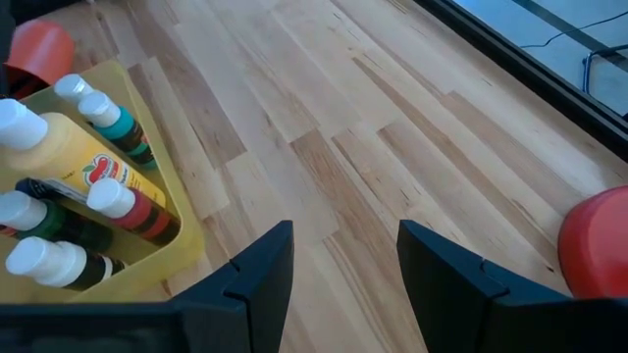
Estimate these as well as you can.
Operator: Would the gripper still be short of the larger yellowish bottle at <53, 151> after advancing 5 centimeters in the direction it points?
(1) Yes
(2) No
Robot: (1) Yes
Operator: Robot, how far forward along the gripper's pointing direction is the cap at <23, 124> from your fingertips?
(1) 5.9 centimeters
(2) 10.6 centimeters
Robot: (2) 10.6 centimeters
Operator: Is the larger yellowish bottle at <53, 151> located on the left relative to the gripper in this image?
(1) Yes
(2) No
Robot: (1) Yes
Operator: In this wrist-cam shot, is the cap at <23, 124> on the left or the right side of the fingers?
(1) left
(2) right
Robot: (1) left
